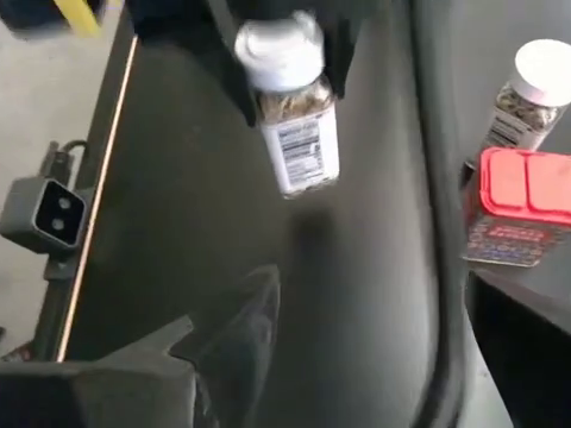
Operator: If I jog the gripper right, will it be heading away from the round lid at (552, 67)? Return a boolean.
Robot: False
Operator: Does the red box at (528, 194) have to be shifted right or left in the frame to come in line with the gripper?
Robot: Left
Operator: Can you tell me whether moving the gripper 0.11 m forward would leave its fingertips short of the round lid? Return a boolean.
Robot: True
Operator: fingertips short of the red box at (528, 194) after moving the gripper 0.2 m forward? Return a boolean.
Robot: False
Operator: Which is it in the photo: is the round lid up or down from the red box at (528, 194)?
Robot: Up
